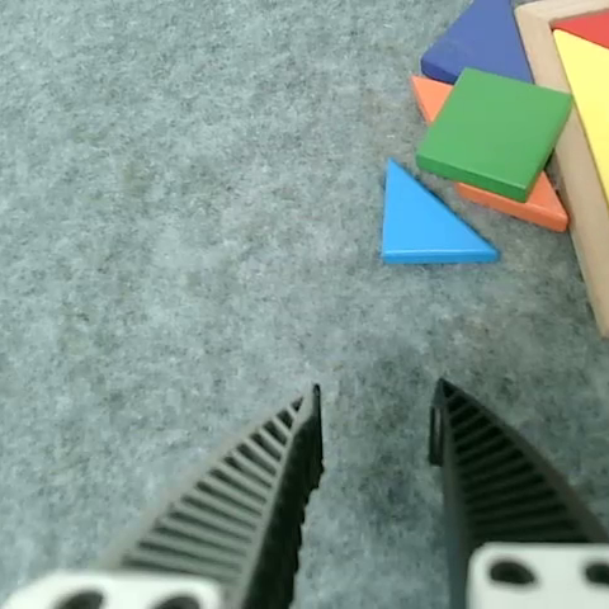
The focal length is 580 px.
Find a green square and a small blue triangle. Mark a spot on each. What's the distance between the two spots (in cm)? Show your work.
Green square: at (491, 138), depth ≈ 16.2 cm
Small blue triangle: at (424, 234), depth ≈ 16.1 cm
Gap across the image ≈ 3.3 cm
Depth gap = 16.2 − 16.1 = 0.1 cm
Total distance = √(gap across the image² + depth gap²) = √(3.3² + 0.1²) = 3.3 cm
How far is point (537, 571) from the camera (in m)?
0.070
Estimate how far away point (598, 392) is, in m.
0.145
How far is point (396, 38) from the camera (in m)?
0.184
